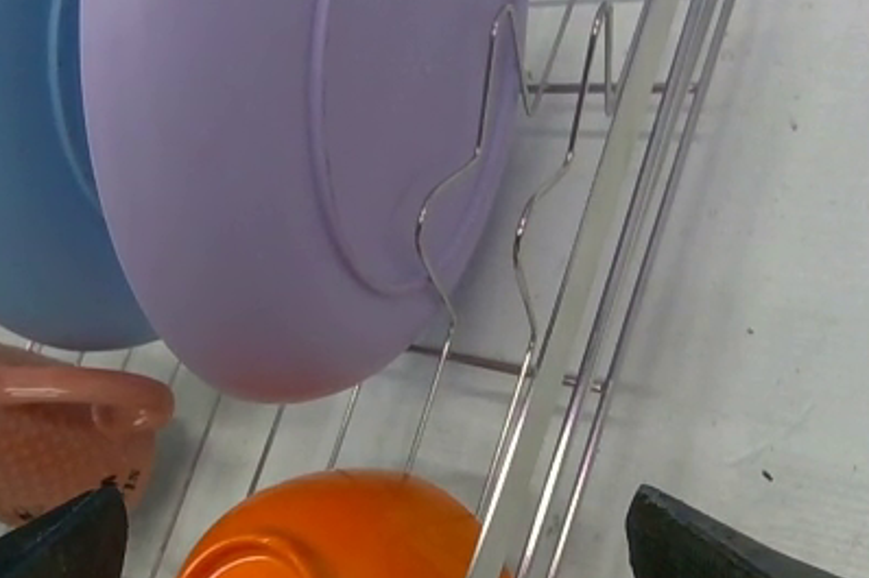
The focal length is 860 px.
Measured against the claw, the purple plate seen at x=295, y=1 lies left.
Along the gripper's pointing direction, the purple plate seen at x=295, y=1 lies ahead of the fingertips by 8.5 centimetres.
